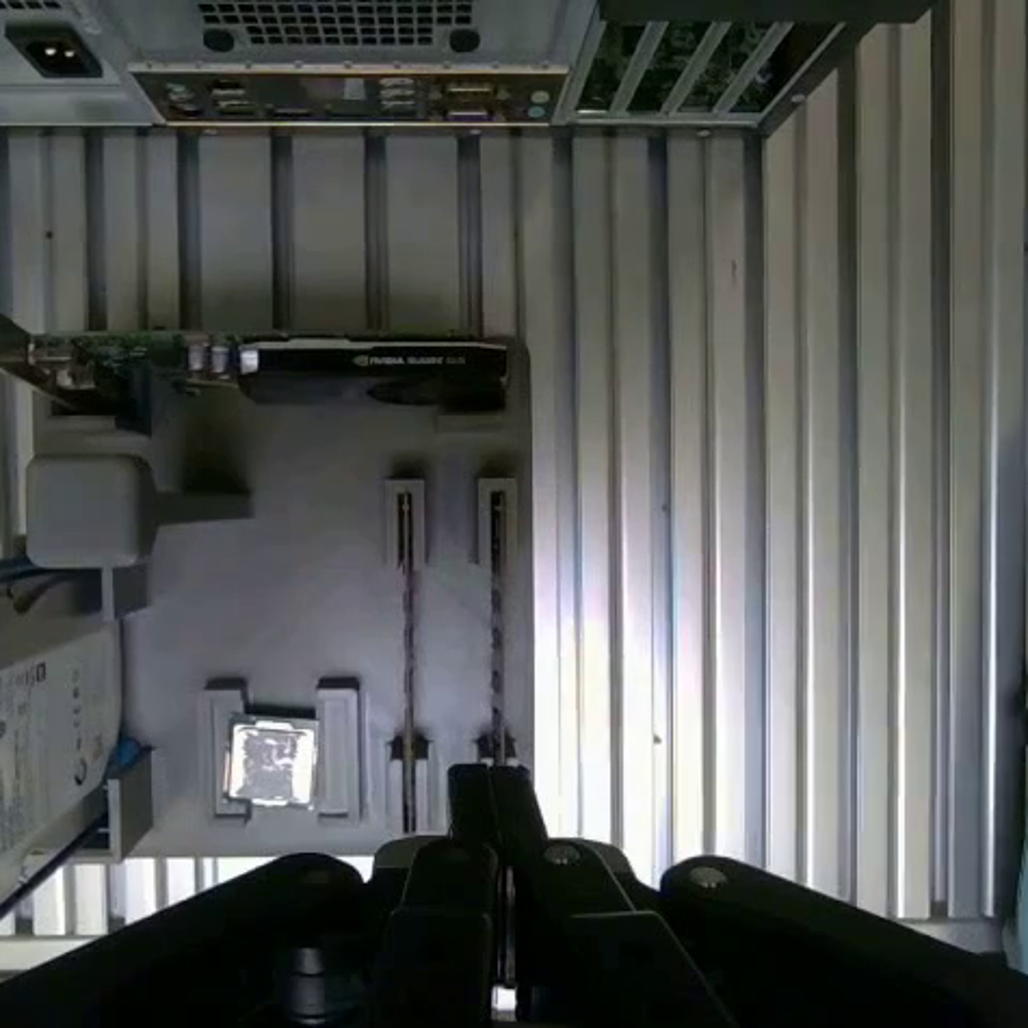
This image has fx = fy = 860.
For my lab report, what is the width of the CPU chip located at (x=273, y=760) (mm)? 37 mm
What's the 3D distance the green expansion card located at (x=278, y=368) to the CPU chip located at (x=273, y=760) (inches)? 6.4 in
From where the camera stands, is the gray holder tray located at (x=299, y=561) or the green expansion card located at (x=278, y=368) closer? the green expansion card
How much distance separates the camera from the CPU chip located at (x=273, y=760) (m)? 0.346 m
